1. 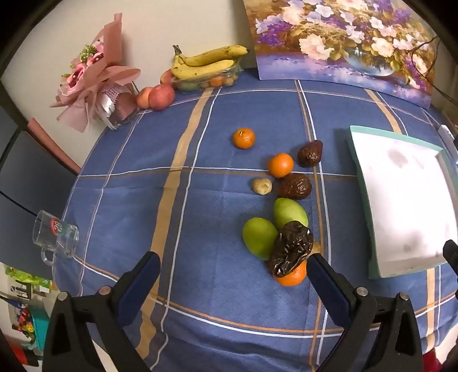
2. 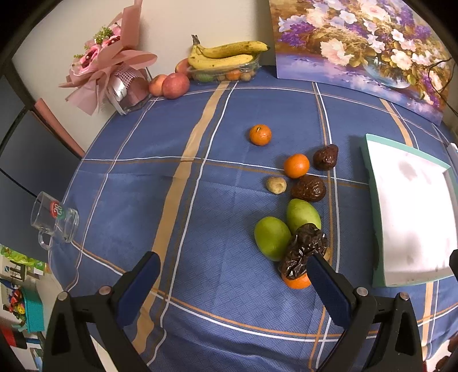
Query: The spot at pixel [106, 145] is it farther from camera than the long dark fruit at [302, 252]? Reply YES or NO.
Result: YES
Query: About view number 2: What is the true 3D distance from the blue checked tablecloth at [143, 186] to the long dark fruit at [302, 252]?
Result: 266 millimeters
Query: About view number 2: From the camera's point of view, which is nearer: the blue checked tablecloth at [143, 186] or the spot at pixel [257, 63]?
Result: the blue checked tablecloth at [143, 186]
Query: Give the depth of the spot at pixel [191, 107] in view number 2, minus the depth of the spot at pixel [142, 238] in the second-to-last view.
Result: 105 millimeters
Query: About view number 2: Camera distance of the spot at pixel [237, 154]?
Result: 267 millimeters
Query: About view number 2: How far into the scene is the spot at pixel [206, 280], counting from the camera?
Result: 198 millimeters
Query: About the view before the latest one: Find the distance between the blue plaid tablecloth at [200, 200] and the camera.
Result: 253 millimeters
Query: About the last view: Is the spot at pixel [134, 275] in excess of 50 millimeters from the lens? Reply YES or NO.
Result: YES
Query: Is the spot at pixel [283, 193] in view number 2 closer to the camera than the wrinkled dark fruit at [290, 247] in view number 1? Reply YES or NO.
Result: NO
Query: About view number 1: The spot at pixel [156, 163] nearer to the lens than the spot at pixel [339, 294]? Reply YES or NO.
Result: NO
